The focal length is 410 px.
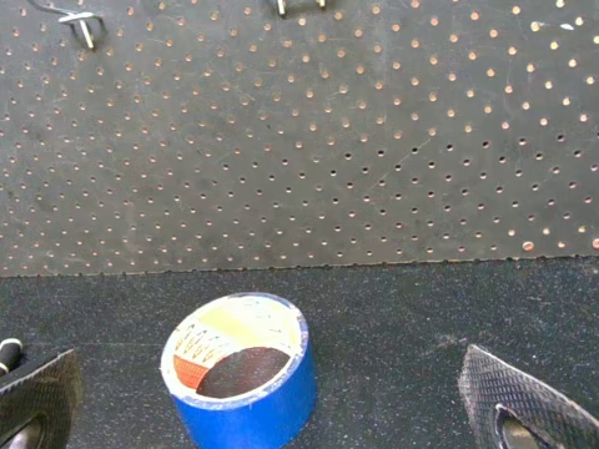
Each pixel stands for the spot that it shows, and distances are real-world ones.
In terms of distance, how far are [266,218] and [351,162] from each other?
0.294 feet

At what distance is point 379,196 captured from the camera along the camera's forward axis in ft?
1.127

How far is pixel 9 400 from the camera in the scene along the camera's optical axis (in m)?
0.068

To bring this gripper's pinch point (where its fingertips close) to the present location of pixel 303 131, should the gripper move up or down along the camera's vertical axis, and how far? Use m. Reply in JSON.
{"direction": "up", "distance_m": 0.105}

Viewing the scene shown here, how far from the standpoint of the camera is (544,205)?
33.4 centimetres

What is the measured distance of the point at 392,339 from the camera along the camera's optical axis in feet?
0.973

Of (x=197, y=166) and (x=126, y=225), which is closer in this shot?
(x=197, y=166)

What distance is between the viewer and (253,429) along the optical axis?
213 millimetres

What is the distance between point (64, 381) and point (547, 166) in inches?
13.49

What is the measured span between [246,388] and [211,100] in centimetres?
21.6

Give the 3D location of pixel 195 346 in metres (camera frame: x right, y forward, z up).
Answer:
(-0.066, 0.255, -0.077)

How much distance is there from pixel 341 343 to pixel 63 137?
0.968 feet

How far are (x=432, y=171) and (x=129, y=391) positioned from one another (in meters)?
0.280

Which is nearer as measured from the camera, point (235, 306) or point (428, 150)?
point (235, 306)

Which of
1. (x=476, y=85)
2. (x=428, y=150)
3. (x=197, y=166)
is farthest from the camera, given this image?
(x=197, y=166)

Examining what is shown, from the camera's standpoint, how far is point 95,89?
1.069 ft

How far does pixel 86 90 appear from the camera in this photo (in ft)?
1.073

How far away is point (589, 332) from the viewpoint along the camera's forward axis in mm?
284

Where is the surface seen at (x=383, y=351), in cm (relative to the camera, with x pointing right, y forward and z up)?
(5.8, 28.8, -8.8)

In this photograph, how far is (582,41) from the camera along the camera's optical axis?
11.01 inches

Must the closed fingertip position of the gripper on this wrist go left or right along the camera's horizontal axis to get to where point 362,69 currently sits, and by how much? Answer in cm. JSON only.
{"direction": "right", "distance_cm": 5.2}

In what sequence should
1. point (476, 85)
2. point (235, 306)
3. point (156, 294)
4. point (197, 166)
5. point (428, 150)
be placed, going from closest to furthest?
point (235, 306)
point (476, 85)
point (428, 150)
point (197, 166)
point (156, 294)

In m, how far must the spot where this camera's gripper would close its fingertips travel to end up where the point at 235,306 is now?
0.176

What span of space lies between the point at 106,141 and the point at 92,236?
10.4 centimetres

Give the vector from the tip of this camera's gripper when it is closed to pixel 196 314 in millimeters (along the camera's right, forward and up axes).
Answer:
(-59, 158, -26)

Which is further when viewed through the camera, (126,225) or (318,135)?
(126,225)

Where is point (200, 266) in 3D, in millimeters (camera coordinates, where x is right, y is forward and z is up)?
(-98, 395, -41)
